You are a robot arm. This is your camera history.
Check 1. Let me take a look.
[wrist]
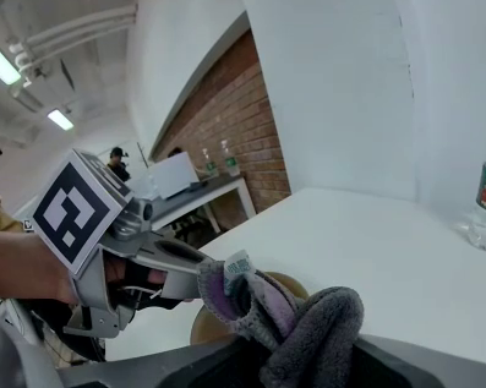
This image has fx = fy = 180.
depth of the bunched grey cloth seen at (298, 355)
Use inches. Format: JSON {"value_in": 2.4}
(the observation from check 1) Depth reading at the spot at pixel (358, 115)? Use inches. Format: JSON {"value_in": 13.4}
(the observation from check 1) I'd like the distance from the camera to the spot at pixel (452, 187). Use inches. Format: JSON {"value_in": 9.0}
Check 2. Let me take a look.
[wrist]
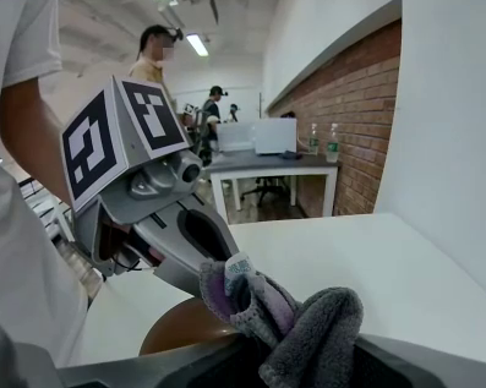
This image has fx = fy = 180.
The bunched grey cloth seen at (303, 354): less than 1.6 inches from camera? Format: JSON {"value": false}
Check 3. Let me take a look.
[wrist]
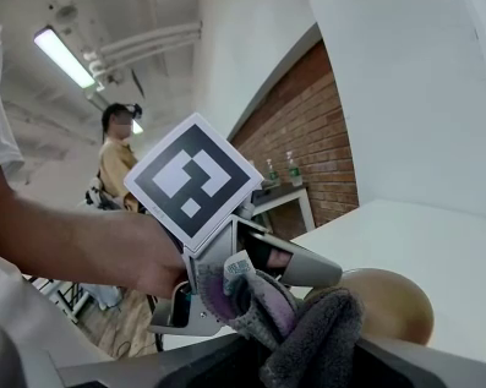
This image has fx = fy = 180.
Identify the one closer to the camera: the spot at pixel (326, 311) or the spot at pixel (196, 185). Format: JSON {"value": "spot at pixel (326, 311)"}
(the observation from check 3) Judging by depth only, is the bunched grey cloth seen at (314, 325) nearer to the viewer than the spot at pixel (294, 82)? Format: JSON {"value": true}
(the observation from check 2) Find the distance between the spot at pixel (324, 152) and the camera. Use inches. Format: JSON {"value_in": 48.9}
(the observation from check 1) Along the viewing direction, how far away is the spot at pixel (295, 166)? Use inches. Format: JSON {"value_in": 22.4}
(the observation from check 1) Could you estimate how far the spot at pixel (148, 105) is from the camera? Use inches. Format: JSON {"value_in": 88.5}
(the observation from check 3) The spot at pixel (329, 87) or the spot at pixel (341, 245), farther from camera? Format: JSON {"value": "spot at pixel (329, 87)"}
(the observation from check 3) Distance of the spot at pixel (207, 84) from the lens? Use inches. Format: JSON {"value_in": 93.7}
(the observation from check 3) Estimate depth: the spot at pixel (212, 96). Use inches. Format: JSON {"value_in": 91.3}
